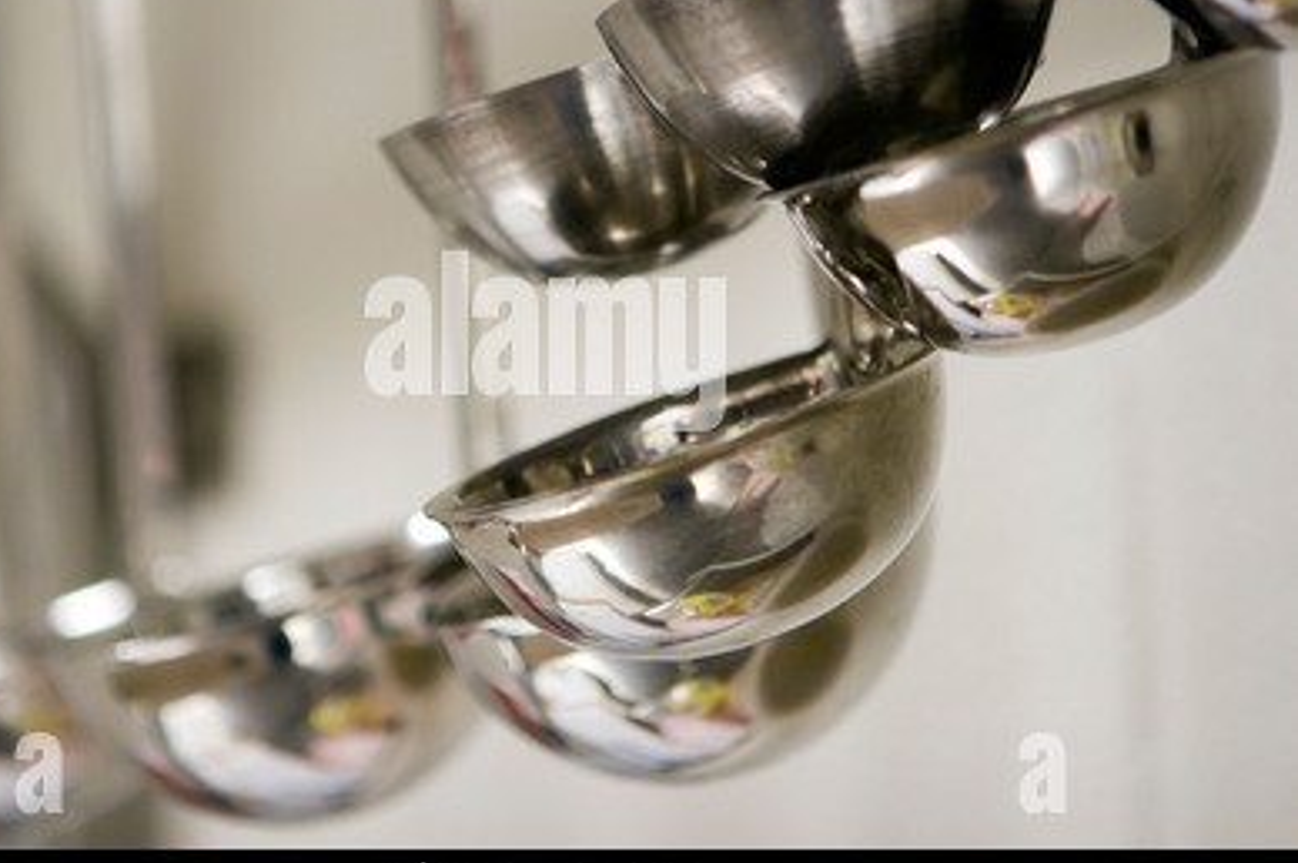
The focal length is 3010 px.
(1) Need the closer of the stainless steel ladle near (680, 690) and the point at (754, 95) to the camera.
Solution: point at (754, 95)
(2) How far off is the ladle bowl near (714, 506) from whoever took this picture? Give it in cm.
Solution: 50.8
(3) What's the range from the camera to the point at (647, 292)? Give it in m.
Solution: 0.792
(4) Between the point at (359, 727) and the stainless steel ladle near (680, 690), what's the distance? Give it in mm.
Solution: 137
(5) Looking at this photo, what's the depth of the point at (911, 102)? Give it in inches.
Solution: 19.4
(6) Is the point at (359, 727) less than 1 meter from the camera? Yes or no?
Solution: Yes
